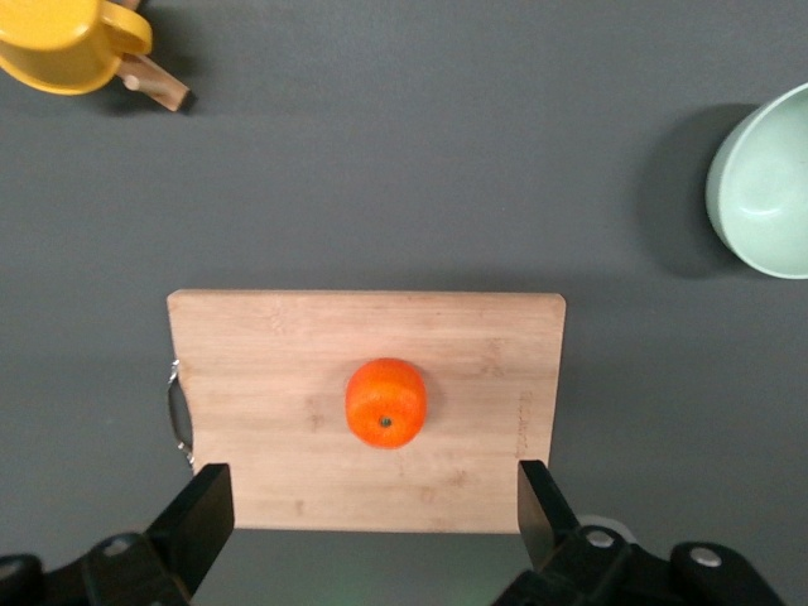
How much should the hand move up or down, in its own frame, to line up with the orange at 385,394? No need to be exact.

In the gripper's frame, the vertical correction needed to align with the orange at 385,394 is 2 cm down.

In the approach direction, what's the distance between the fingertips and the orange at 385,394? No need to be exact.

About 21 cm.

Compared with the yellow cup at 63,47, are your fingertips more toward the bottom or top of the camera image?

The fingertips are closer to the bottom edge than the yellow cup at 63,47.

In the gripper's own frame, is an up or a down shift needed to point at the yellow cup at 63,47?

In the gripper's frame, the vertical direction toward the yellow cup at 63,47 is up.

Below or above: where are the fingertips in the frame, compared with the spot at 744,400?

The fingertips appear below the spot at 744,400 in the frame.

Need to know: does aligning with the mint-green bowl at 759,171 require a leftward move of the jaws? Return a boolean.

False

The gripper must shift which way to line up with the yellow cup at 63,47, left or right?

left

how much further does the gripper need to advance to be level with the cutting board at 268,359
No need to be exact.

26 cm from the fingertips.

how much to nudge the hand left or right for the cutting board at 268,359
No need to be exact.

It comes to 11 cm left.

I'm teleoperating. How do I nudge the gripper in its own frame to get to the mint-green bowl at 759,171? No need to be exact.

You'd move 28 cm right, 15 cm up and 22 cm forward.

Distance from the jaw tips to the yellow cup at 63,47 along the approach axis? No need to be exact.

12 cm more.

